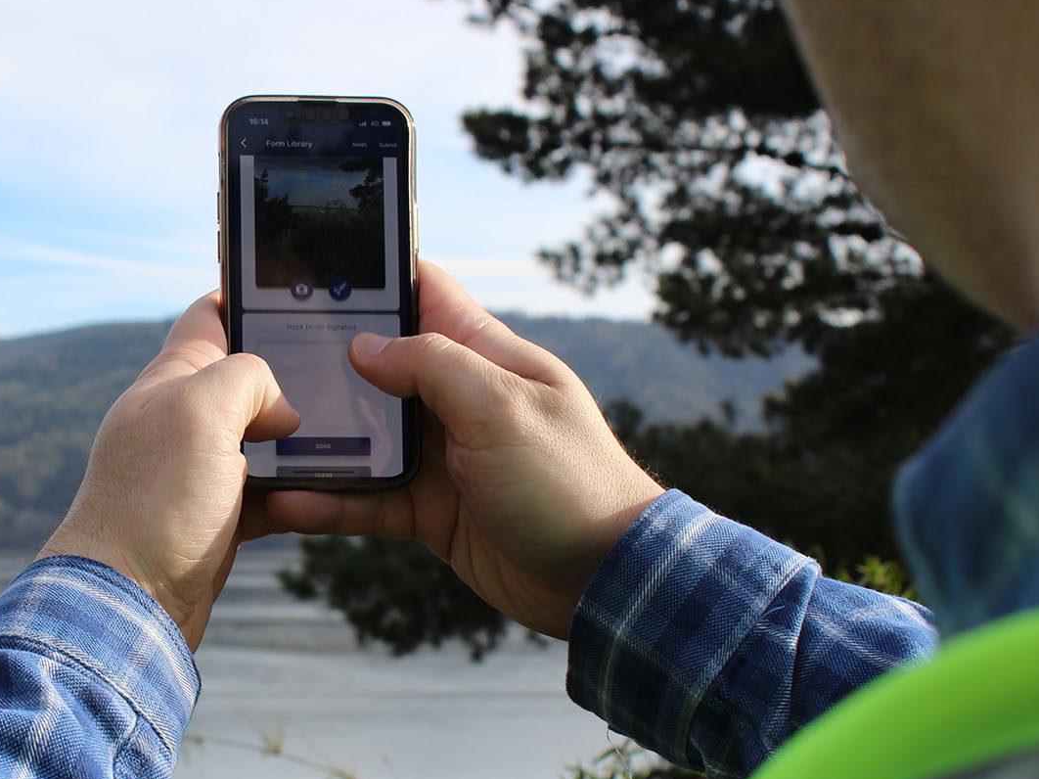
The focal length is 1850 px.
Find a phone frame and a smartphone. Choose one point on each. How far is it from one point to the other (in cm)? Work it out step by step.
Phone frame: pixel (410, 281), depth ≈ 70.0 cm
Smartphone: pixel (321, 278), depth ≈ 70.4 cm
Offset across the image ≈ 3.4 cm
Depth offset = 70.4 - 70.0 = 0.4 cm
Straight-line distance = sqrt(offset across the image^2 + depth offset^2) = sqrt(3.4^2 + 0.4^2) = 3.4 cm
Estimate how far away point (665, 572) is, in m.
0.55
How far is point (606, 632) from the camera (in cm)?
55.8
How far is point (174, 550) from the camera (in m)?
0.57
